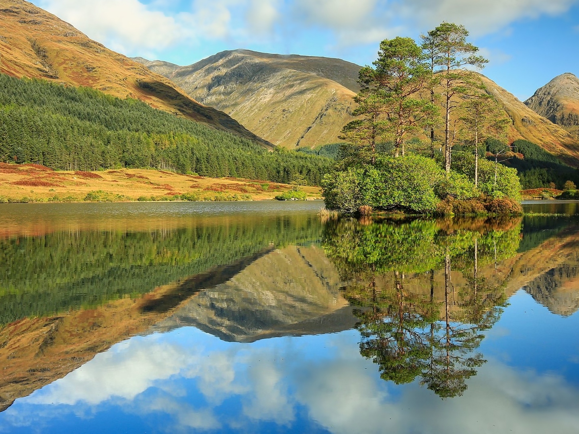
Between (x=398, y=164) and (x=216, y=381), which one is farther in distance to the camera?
(x=398, y=164)

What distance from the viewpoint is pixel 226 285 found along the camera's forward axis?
646 inches

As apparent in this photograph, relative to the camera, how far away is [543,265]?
18.4 m

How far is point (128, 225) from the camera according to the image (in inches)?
1680

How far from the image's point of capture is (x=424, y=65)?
48448 mm

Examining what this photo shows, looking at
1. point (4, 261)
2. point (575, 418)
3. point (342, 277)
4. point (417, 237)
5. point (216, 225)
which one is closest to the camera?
point (575, 418)

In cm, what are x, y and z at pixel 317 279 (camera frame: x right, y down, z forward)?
(111, 242, 1695)

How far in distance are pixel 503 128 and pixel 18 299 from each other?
52.4 meters

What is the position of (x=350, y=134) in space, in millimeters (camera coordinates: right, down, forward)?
(7171, -9603, 50943)

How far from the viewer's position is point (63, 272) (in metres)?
18.8

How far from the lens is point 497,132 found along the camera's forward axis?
2037 inches

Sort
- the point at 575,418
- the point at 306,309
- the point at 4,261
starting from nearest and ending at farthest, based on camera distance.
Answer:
the point at 575,418 < the point at 306,309 < the point at 4,261

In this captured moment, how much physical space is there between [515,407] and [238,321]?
7454mm

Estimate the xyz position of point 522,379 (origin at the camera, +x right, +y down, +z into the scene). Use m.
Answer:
(4.09, 2.86, 7.46)

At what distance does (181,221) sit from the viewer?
155 ft

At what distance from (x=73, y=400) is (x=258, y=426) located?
3485 millimetres

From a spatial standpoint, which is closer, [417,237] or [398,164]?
[417,237]

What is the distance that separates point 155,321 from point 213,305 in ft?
6.70

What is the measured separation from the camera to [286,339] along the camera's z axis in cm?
1065

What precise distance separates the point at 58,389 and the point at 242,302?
6338mm

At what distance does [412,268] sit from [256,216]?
41.4m

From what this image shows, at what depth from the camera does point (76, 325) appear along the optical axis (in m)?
11.8

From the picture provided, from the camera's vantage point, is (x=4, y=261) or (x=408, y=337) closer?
(x=408, y=337)
